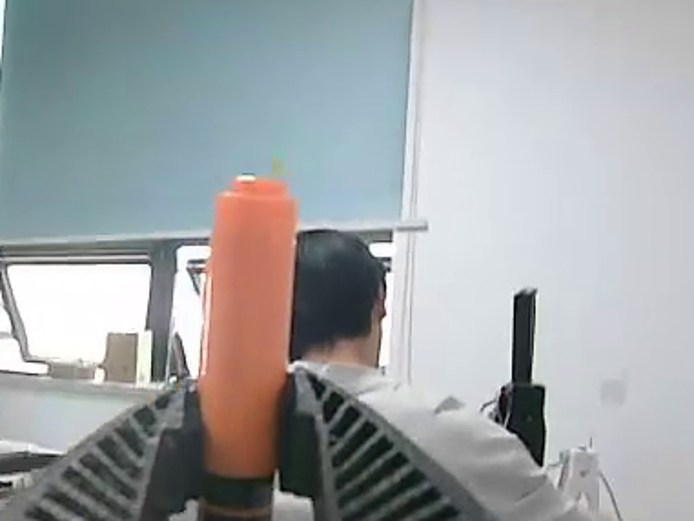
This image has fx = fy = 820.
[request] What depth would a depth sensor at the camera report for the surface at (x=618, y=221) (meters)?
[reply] 1.82 metres.
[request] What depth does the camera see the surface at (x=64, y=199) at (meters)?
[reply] 2.65 metres.
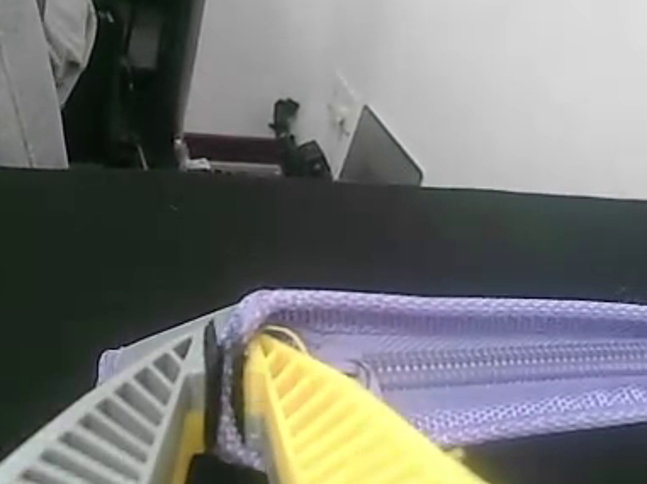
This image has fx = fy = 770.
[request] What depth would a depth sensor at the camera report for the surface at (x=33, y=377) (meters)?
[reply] 0.36 metres.
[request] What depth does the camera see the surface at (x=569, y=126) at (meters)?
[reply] 1.13 metres.
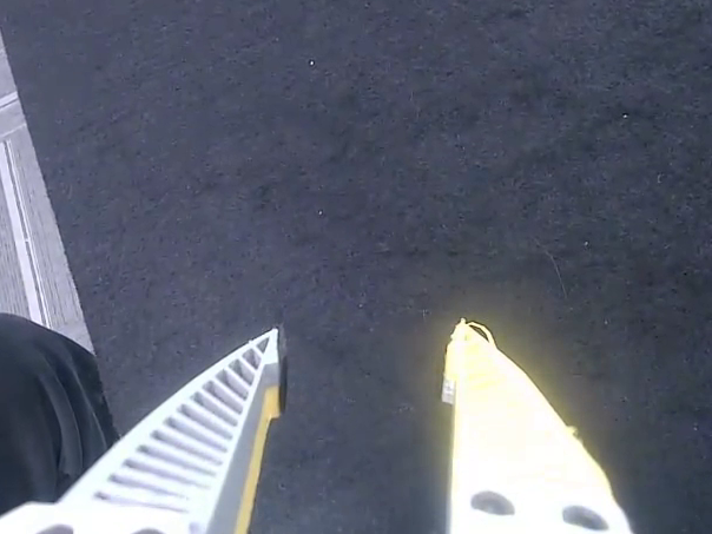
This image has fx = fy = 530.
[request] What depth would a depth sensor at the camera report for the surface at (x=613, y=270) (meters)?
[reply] 0.20 metres.
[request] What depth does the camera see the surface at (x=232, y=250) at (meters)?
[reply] 0.23 metres.
